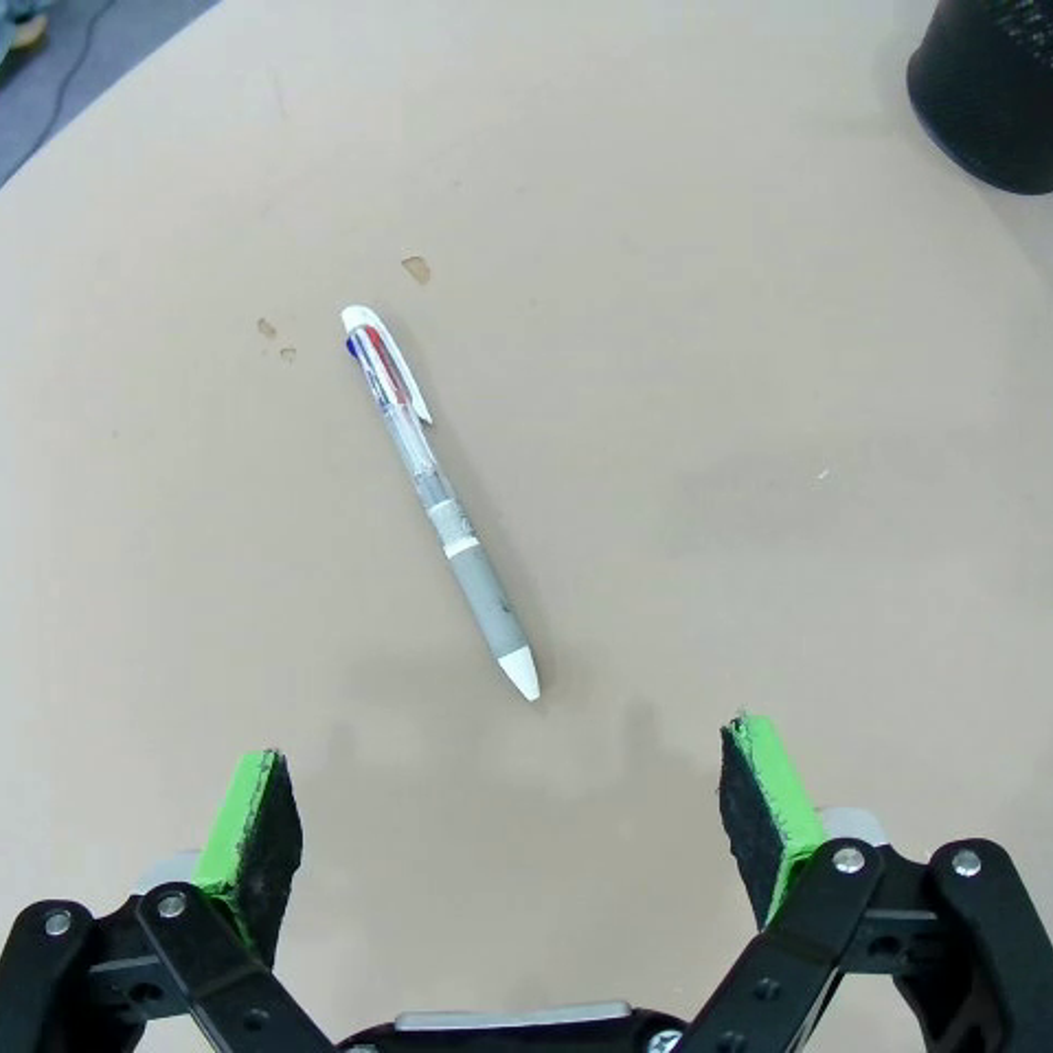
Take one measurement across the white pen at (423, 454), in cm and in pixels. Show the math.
Physical span ≈ 14.2 cm
Edge pixels: (354, 306), (536, 698)
Span in the image = √((536 - 354)² + (698 - 306)²) = 432 px
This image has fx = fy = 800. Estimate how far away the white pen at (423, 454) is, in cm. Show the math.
Distance from the camera = focal length × physical span / span in the image = 800 × 14.2 / 432 = 26.3 cm
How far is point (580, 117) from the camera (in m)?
0.261
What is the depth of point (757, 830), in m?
0.118
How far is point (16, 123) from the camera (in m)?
1.403
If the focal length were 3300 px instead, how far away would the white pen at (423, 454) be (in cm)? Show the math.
Distance from the camera = focal length × physical span / span in the image = 3300 × 14.2 / 432 = 108.5 cm
